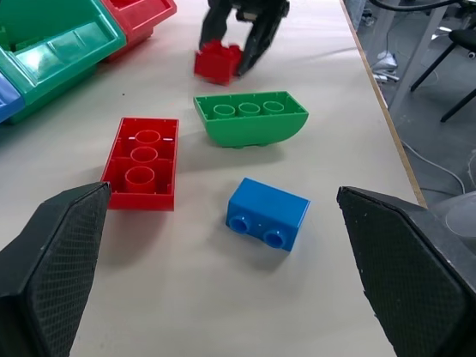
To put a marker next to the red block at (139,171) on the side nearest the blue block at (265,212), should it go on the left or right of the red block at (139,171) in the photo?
Right
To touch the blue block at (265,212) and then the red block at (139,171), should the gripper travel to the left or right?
Left
